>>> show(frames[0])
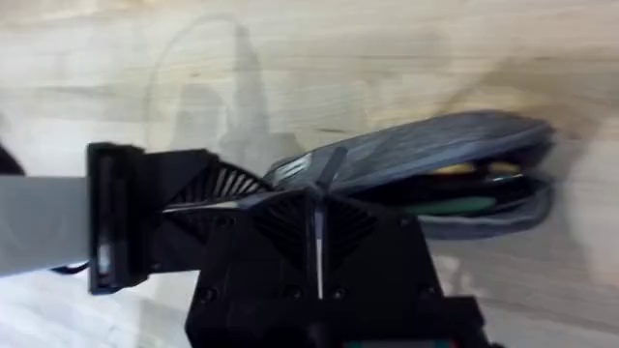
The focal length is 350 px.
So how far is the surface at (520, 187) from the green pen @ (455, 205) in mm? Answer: Roughly 45 mm.
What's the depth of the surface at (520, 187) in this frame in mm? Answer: Roughly 236 mm.
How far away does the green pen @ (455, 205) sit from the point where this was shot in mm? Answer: Roughly 237 mm.
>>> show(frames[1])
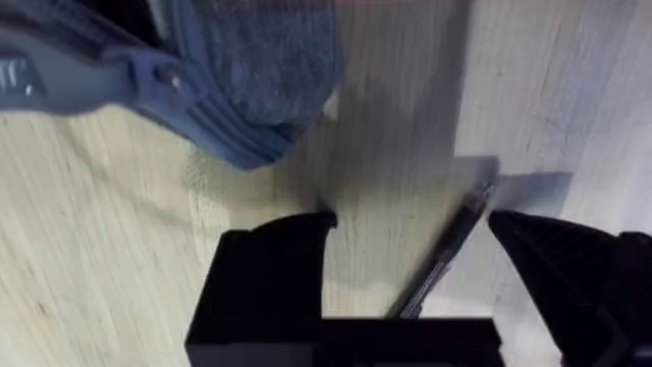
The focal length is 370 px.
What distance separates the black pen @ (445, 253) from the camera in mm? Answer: Roughly 210 mm.
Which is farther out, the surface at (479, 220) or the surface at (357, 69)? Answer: The surface at (479, 220).
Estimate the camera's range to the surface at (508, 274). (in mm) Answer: Roughly 226 mm.
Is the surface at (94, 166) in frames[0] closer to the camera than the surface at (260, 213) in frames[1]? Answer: No.
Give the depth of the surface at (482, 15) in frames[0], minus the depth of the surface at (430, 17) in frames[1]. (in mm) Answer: 112 mm.
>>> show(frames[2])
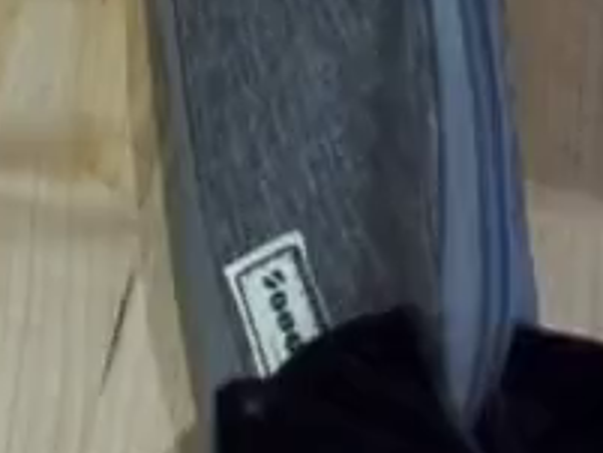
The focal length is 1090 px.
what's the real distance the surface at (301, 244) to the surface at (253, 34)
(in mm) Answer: Roughly 48 mm.
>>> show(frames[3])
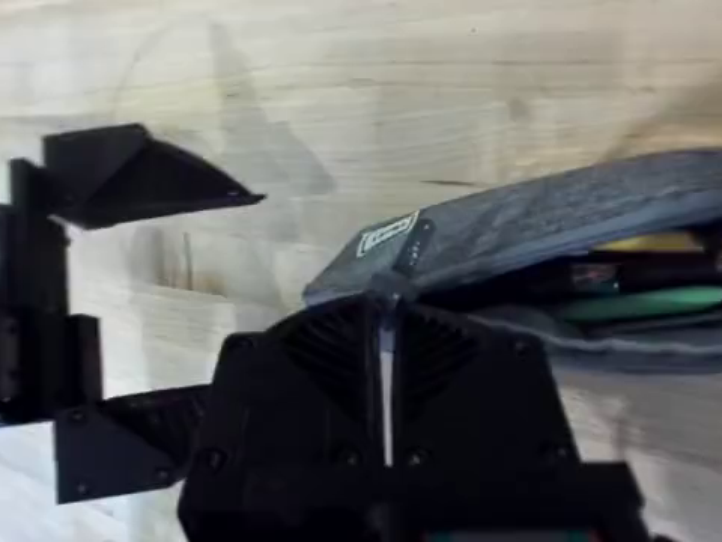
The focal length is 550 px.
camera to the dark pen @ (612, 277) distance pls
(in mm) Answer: Roughly 233 mm.
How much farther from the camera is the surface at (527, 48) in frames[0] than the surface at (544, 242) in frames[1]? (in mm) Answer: 90 mm.
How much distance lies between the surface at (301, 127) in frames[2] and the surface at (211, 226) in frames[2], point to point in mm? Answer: Roughly 31 mm.
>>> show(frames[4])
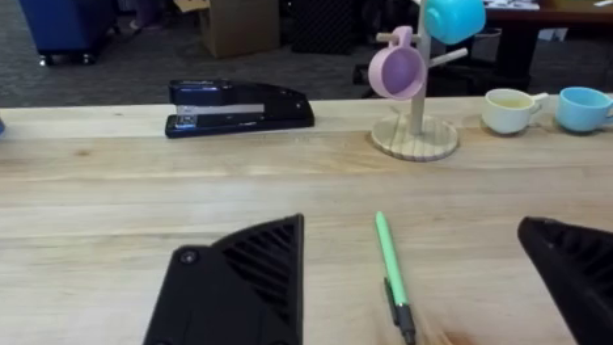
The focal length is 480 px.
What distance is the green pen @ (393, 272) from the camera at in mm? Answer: Roughly 386 mm.
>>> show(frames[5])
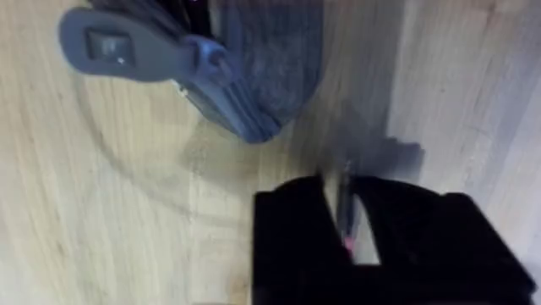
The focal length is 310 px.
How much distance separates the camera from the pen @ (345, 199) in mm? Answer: Roughly 207 mm.
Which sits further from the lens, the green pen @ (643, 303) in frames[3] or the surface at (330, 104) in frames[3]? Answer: The surface at (330, 104) in frames[3].
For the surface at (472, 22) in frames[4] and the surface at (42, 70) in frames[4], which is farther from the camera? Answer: The surface at (42, 70) in frames[4].
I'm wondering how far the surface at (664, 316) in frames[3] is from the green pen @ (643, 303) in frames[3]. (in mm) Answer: Roughly 10 mm.
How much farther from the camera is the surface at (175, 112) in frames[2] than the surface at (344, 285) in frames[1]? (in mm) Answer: 55 mm.
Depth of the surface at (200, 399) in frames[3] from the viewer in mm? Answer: Roughly 267 mm.
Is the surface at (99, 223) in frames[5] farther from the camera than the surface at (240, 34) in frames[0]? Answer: No.
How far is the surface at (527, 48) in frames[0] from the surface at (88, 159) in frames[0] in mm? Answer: Roughly 318 mm.
